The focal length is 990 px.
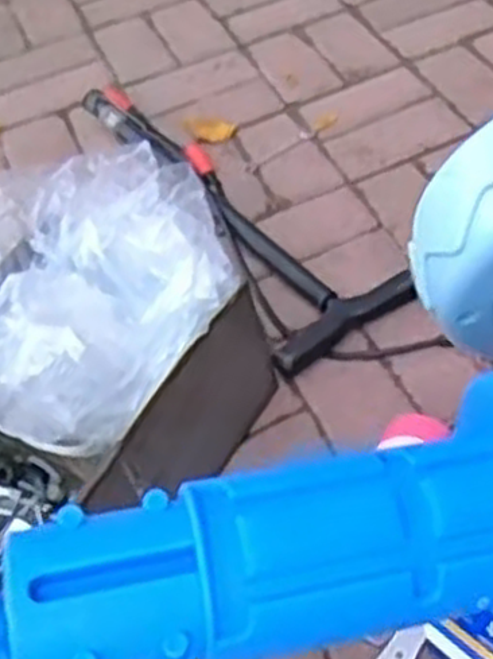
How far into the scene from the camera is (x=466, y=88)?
4.548ft

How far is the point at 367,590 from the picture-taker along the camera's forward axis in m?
0.247

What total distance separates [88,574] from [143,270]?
738 millimetres

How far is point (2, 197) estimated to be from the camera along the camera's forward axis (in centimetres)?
103.5

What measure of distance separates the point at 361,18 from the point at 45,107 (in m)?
0.508

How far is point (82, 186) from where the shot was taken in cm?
103.2

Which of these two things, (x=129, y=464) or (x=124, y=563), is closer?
(x=124, y=563)

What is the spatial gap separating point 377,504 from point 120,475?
67.0 cm

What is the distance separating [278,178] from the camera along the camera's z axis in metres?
1.317

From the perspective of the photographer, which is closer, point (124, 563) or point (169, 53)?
point (124, 563)

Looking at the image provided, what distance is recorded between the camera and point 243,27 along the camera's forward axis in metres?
1.566

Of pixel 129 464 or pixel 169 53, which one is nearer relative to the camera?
pixel 129 464

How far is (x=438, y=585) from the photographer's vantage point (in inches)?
9.86

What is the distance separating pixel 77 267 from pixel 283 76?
24.43 inches

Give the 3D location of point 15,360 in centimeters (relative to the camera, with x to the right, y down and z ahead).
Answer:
(-19.4, 2.4, 88.3)

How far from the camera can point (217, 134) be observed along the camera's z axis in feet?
4.547

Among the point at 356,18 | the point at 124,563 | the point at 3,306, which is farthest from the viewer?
the point at 356,18

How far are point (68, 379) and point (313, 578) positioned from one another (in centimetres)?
66.1

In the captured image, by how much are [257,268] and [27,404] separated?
1.328 ft

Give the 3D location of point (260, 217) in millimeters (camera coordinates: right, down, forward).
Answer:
(19, -145, 1275)

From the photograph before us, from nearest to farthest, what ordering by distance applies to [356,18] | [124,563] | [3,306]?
[124,563] < [3,306] < [356,18]

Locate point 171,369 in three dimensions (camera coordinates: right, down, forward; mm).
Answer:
(-66, 35, 923)

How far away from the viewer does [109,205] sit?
0.990m
